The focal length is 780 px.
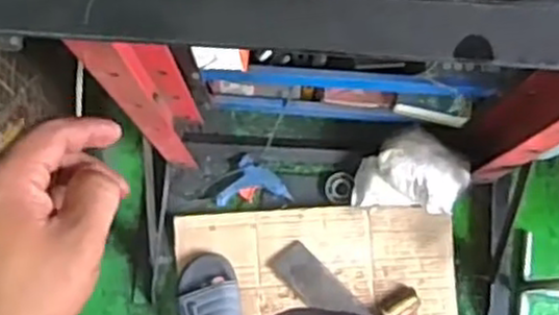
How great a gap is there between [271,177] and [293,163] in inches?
1.96

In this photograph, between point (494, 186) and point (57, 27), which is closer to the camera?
point (57, 27)

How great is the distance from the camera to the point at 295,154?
1477 mm

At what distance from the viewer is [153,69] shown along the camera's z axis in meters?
1.14

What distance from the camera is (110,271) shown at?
4.789 ft

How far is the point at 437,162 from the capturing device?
1346 millimetres

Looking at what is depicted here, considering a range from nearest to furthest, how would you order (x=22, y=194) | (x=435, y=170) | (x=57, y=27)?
(x=22, y=194) < (x=57, y=27) < (x=435, y=170)

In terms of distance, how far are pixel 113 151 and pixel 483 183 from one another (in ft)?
2.23

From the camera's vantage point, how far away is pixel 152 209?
1.37 metres

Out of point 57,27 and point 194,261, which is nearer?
point 57,27

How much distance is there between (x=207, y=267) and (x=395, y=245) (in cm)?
34.5

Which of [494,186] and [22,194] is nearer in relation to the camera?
[22,194]

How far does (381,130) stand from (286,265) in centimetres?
29.9

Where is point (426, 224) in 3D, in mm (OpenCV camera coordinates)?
(266, 122, 1418)

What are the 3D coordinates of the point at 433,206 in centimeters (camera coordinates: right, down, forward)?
(26.7, 8.4, 135.2)

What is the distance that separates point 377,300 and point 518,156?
421 millimetres

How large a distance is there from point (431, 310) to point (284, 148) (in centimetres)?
39.8

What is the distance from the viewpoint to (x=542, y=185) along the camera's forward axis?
1.47 meters

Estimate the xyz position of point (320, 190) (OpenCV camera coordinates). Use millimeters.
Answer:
(77, 62, 1483)

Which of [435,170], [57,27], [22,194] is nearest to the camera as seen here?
[22,194]

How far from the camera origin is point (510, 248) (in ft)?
4.66

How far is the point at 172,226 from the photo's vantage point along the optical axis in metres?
1.47

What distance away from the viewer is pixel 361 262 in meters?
1.44
